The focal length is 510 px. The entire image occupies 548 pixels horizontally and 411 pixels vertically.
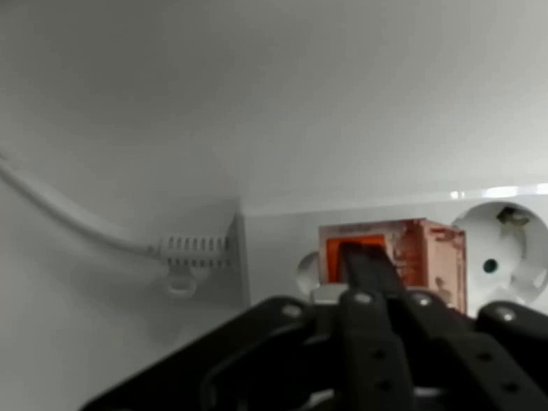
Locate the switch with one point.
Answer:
(333, 259)

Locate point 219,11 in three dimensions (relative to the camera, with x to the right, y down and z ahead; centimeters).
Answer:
(-2.1, -7.6, 20.3)

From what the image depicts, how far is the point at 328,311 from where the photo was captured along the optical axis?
5.12 inches

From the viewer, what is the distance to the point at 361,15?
20.6 cm

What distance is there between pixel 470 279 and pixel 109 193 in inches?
5.74

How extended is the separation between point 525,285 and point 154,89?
0.157 m

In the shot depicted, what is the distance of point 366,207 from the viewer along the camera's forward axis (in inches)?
6.97

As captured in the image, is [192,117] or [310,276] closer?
[310,276]

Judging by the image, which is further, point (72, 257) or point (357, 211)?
point (72, 257)

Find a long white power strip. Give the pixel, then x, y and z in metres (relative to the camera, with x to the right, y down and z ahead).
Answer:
(269, 238), at (-0.002, 0.011, 0.178)

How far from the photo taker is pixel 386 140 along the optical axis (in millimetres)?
212

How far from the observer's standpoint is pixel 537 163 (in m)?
0.216

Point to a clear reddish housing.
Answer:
[444, 264]

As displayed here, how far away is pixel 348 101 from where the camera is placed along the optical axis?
0.210 meters

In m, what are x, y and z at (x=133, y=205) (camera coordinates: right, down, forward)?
(-0.058, 0.000, 0.211)

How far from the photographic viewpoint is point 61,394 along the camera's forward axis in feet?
0.719

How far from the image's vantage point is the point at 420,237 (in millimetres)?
174

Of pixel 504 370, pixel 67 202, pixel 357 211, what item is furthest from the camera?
pixel 67 202

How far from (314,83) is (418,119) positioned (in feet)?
0.148

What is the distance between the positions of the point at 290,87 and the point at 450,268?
0.313 feet
